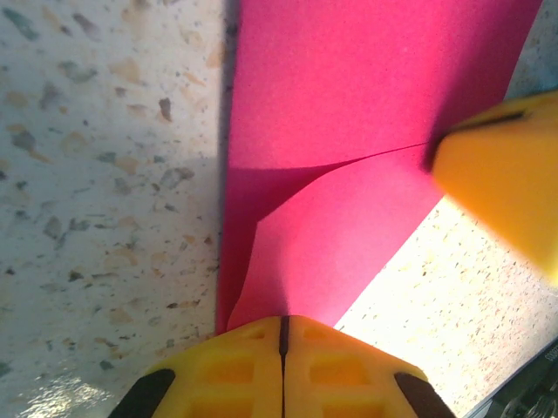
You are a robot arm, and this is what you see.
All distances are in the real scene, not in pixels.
The vector from point <390, 34> to point <557, 113> has a length of 2 in.
Measured point to point, point <385, 100> and point <289, 273> are 2 in apart.
In this photo, of point <296, 79> and point <279, 313>, the more distant one is point <279, 313>.
The camera sees the paper seen at <366, 105> at a depth of 3 in.
The photo places point <390, 34> at a depth of 3 in.
In this image, the depth of point <385, 100> is roughly 3 in.
In the real scene, the paper seen at <366, 105> and point <279, 313> are separated by 2 in, point to point.
Of point <75, 357> and point <289, 273>, the one sitting further away is point <289, 273>.
